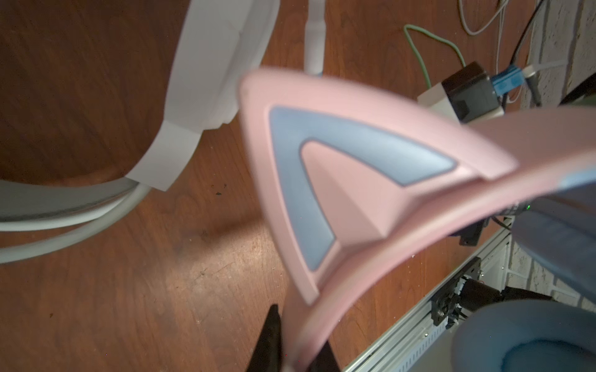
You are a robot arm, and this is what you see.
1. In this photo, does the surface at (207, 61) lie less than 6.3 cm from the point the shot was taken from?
no
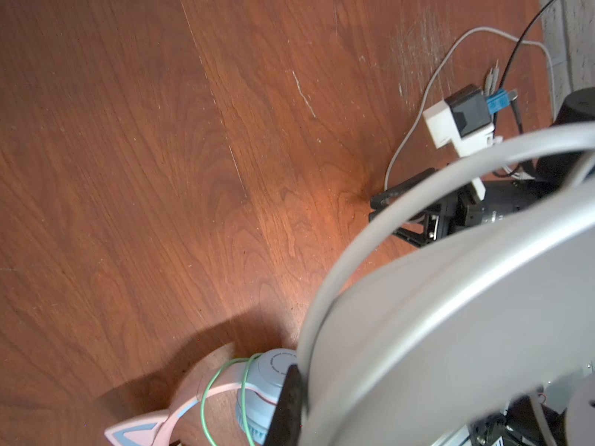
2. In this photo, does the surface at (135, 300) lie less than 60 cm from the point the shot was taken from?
yes
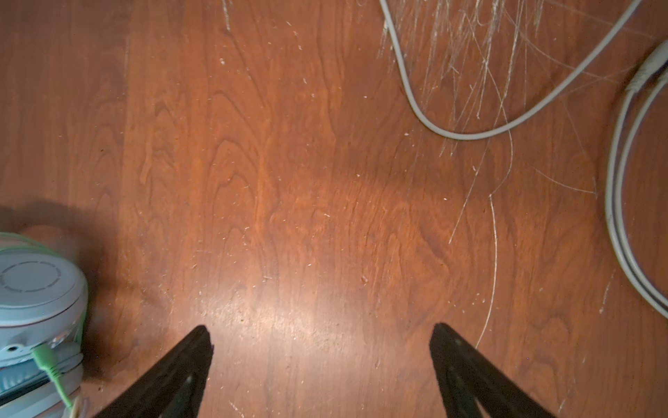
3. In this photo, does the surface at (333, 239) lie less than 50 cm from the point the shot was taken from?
yes
